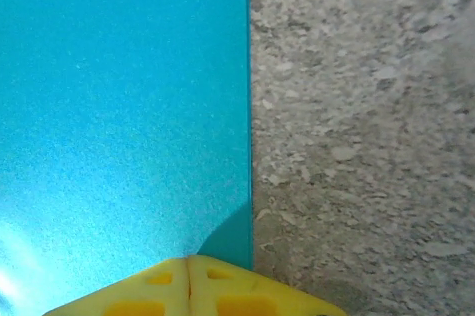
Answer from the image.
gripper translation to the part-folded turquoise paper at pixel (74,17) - Left 2.5 cm, then up 5.8 cm, then forward 1.3 cm
